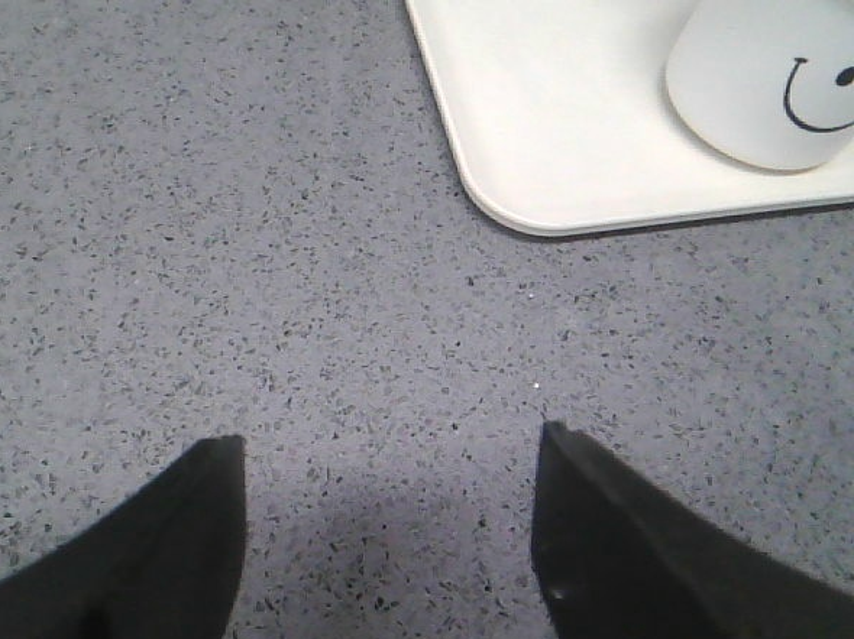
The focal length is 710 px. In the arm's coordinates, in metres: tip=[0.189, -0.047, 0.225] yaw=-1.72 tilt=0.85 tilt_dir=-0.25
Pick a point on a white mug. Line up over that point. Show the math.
White mug: at (759, 73)
Going straight down, the gripper lands at: (332, 601)
Error right in the image ≈ 0.153 m
Error up in the image ≈ 0.196 m
Image right, in the arm's axes = (cos(yaw), sin(yaw)) = (cos(-1.72), sin(-1.72)) = (-0.149, -0.989)
Image up, in the arm's axes = (-sin(yaw), cos(yaw)) = (0.989, -0.149)
Move = error right × image right + error up × image up = 0.153 × (-0.149, -0.989) + 0.196 × (0.989, -0.149) = (0.171, -0.181) m
Target = tip + move = (0.189, -0.047) + (0.171, -0.181) = (0.360, -0.228) m
Length of the move = √(0.171² + (-0.181)²) = 0.249 m
Lined up before the move (within 0.02 m)? 0.249 ≥ 0.02, so no
